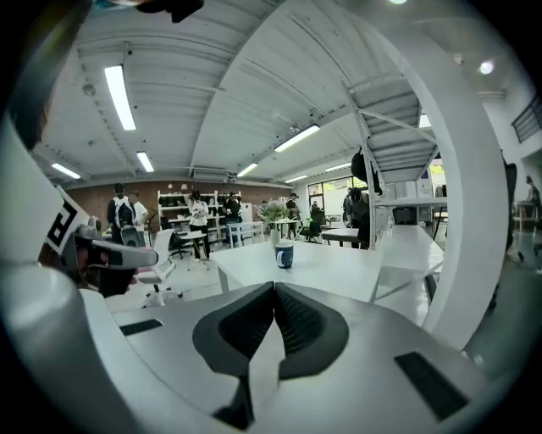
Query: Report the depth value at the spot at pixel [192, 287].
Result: 1788 mm
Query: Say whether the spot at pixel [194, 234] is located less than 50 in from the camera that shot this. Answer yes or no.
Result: no
